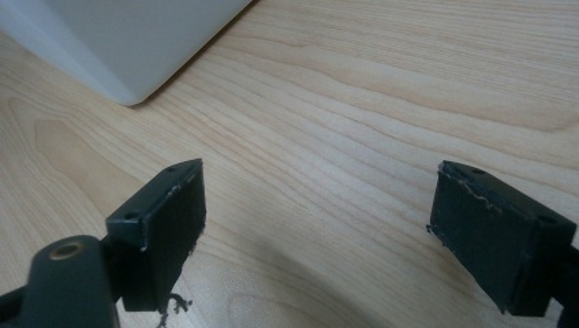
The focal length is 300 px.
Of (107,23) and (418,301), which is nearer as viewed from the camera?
(418,301)

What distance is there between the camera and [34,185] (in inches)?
6.82

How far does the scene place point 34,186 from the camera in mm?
172

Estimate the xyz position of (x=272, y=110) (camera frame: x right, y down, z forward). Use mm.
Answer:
(-9, -28, 156)

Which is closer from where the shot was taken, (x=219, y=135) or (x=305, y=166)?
(x=305, y=166)

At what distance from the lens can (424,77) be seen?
0.142 m

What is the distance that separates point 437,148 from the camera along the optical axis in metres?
0.120

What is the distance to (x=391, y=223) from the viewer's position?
109mm

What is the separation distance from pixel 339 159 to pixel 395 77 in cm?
5.4

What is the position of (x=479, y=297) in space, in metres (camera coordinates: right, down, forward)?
(0.059, 0.041, 0.091)

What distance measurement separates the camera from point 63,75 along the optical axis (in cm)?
23.6

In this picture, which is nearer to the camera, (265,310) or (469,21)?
(265,310)

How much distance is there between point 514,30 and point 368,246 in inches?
5.07

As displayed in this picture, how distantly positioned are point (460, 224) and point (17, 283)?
7.13 inches

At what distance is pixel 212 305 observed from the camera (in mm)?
110

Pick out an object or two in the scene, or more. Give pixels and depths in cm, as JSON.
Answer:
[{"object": "box", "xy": [129, 41], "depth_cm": 16.0}]

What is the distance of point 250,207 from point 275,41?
0.113m

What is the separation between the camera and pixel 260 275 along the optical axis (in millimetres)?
112
